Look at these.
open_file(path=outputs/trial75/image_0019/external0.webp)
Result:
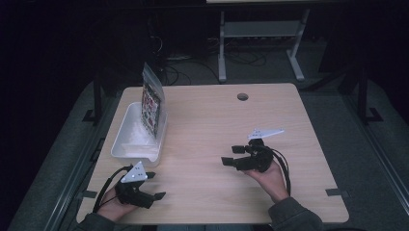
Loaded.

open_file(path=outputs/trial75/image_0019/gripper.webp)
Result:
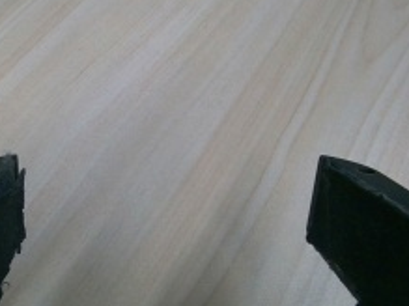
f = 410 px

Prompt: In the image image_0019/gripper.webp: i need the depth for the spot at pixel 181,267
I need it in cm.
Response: ~13.5 cm

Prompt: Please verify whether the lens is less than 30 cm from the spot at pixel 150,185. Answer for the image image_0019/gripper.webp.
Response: yes

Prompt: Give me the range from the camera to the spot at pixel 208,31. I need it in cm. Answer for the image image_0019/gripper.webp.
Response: ~18.2 cm

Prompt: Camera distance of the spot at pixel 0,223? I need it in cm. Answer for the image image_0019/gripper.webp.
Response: ~7.7 cm

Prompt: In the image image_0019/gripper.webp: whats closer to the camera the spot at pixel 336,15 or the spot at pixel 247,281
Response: the spot at pixel 247,281

